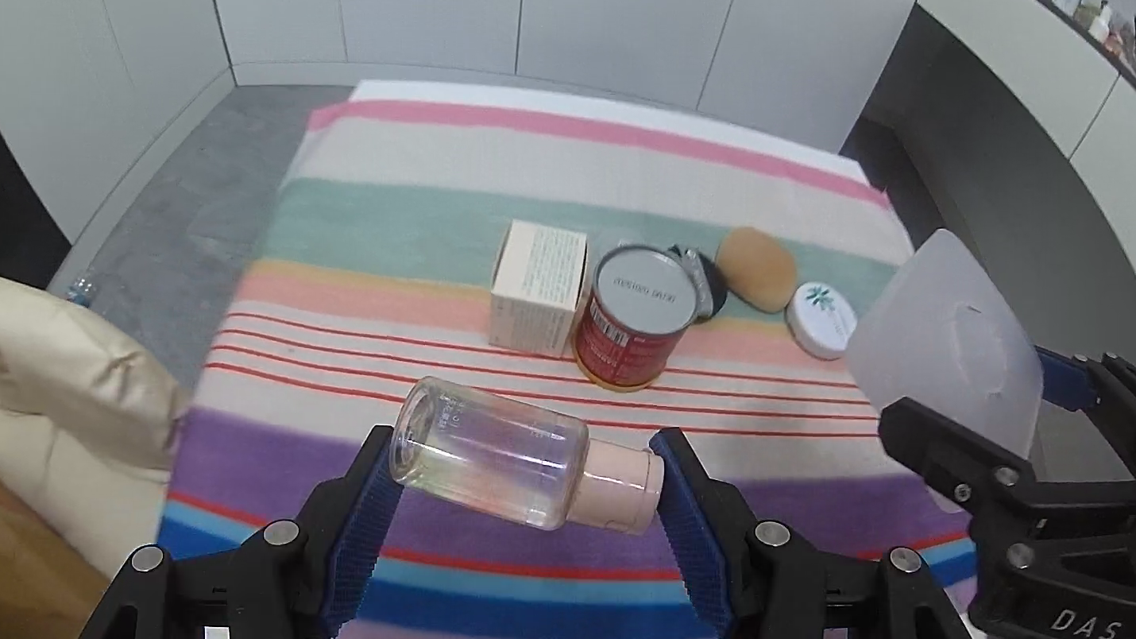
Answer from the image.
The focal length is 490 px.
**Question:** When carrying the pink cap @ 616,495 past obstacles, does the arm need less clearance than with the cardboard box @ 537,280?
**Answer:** yes

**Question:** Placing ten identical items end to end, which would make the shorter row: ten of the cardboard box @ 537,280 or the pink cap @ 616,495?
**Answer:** the pink cap

